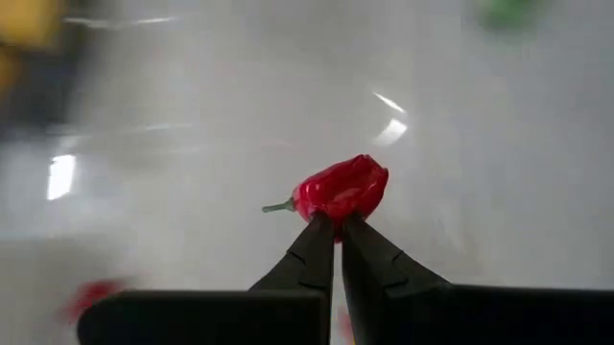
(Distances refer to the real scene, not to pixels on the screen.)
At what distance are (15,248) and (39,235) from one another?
0.092 ft

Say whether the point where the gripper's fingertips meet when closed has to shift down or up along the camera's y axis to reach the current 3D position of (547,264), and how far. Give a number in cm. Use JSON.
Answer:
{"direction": "down", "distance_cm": 3.9}

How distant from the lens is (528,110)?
219mm

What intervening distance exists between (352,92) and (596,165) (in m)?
0.173

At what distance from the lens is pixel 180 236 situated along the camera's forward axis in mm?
264

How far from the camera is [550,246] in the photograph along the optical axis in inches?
7.86

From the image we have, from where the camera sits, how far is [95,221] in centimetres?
28.8

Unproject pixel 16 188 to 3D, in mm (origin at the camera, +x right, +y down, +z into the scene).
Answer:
(-304, 14, 320)

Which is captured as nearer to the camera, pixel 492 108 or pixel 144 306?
pixel 144 306

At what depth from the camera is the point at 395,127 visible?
0.785ft

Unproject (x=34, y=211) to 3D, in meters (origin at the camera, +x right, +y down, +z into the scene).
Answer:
(-0.276, 0.036, 0.308)

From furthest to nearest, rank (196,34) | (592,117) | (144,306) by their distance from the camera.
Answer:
(196,34)
(592,117)
(144,306)

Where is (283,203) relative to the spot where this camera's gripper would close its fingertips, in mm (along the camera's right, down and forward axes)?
(-30, 4, 138)

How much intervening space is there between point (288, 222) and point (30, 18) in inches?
12.90

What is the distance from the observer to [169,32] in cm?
31.6

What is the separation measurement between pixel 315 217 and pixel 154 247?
0.221 meters

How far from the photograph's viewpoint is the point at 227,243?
253 mm

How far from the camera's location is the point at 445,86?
236 millimetres

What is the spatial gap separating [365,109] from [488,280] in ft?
0.491

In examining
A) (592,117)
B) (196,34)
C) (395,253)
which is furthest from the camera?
(196,34)

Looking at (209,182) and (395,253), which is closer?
(395,253)

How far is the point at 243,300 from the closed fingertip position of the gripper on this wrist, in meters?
0.076

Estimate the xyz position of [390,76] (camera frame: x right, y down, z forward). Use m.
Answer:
(0.066, -0.080, 0.249)

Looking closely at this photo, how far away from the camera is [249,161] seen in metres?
0.263

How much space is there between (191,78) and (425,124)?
0.711 ft

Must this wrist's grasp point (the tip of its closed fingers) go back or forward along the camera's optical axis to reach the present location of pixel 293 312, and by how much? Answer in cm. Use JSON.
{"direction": "back", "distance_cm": 7.5}

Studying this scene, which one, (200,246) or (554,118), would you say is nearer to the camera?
(554,118)
